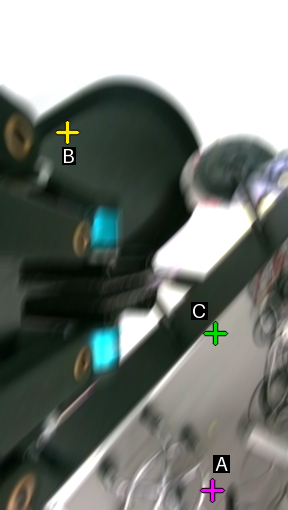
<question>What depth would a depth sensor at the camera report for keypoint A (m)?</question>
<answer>Depth: 1.29 metres.</answer>
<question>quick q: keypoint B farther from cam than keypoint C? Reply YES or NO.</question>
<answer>NO.</answer>
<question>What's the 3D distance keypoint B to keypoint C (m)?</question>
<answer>That's roughly 1.12 metres.</answer>
